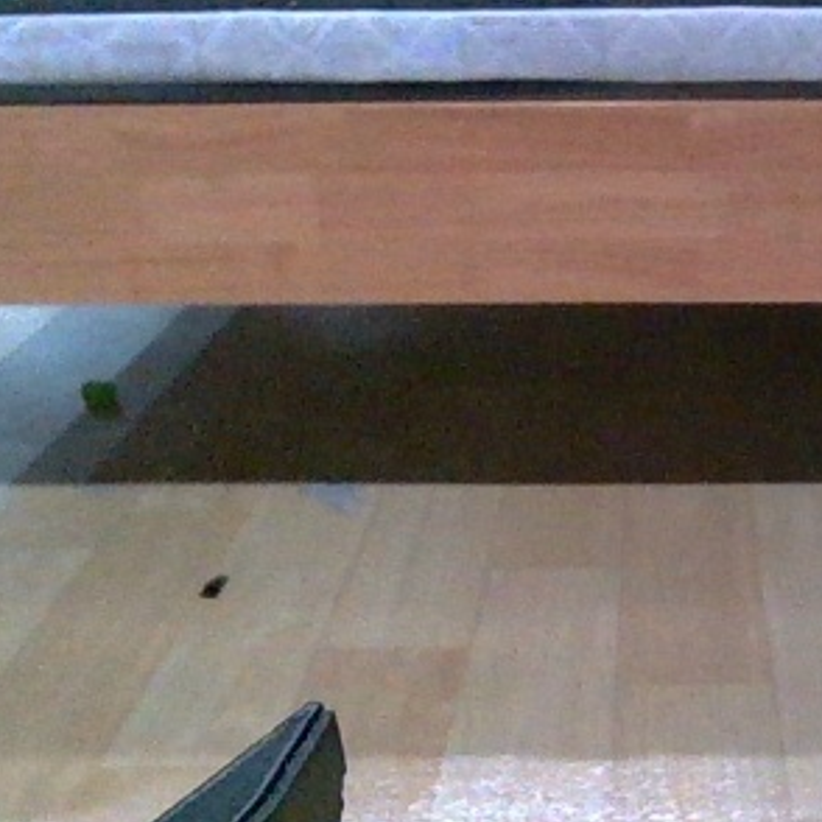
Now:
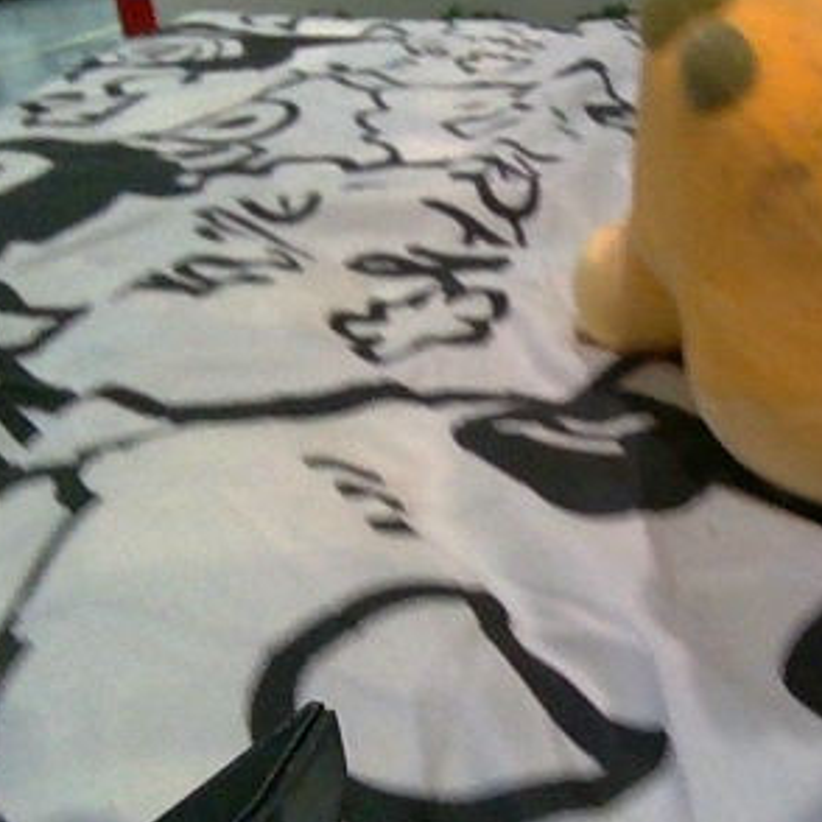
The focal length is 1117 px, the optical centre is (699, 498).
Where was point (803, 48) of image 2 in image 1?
out of view
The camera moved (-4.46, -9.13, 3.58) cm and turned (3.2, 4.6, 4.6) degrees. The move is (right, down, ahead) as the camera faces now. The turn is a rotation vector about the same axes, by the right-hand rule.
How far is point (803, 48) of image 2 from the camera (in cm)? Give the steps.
Same point in image 1: out of view, so can't triangulate
Depth ≈ 22.1 cm
